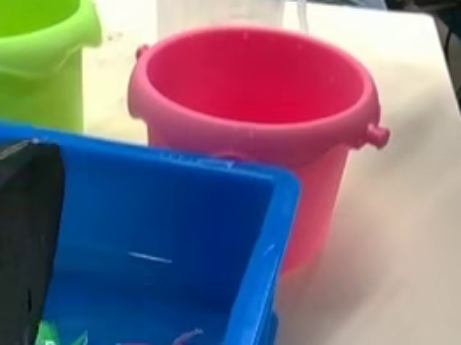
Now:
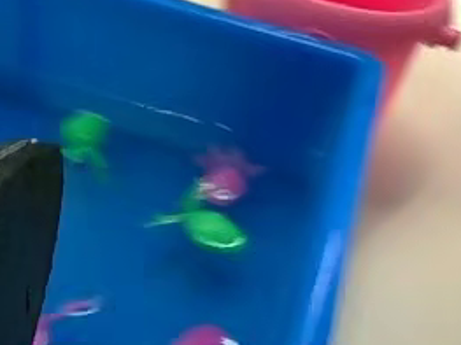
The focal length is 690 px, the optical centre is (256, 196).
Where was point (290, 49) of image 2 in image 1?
[201, 177]
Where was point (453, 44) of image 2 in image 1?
[381, 143]
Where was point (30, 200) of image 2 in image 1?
on the gripper
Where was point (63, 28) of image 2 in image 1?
out of view
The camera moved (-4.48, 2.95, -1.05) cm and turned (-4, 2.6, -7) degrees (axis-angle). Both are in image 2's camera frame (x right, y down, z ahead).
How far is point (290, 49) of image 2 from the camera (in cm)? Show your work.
Same point in image 1: (201, 177)
Lens distortion: small
Without the rotation = (201, 177) rotated by (4, -2.6, 7) degrees = (175, 120)
Shift in x = 175 - 290 = -115 px
Pixels from centre = 175 - 256 = -81 px
Depth = (focal length · move right - pixels from centre · move ahead) / shift = (690 · (-4.48) - (-81) · (-1.05)) / (-115) = (-3091.2 - 85.05) / (-115) = -3176.25 / (-115) = 27.6 cm
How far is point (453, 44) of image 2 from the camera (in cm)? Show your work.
Same point in image 1: (381, 143)
Lens distortion: small
Without the rotation = (381, 143) rotated by (4, -2.6, 7) degrees = (358, 109)
Shift in x = 358 - 453 = -95 px
Pixels from centre = 358 - 256 = 102 px
Depth = (focal length · move right - pixels from centre · move ahead) / shift = (690 · (-4.48) - 102 · (-1.05)) / (-95) = (-3091.2 - (-107.1)) / (-95) = -2984.1 / (-95) = 31.4 cm
